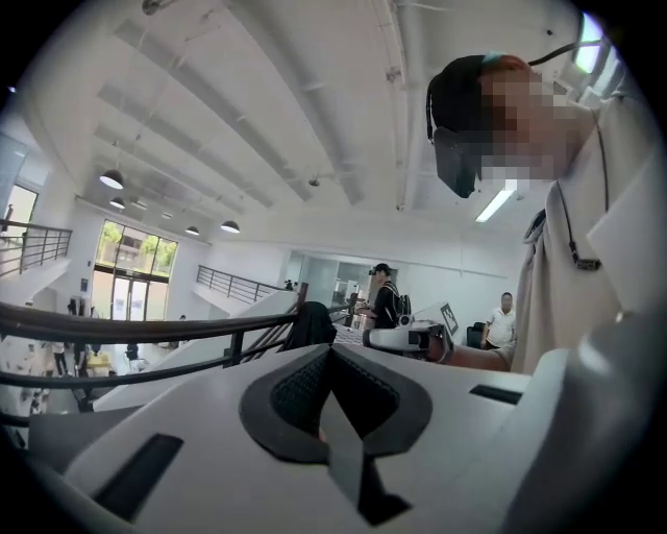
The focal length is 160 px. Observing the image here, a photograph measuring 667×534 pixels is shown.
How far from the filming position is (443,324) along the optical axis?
8.03 inches

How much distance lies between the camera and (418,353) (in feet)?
0.635

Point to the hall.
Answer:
(386, 304)

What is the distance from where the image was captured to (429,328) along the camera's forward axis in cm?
20.4

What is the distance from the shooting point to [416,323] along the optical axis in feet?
0.783

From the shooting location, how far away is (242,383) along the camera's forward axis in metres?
0.055
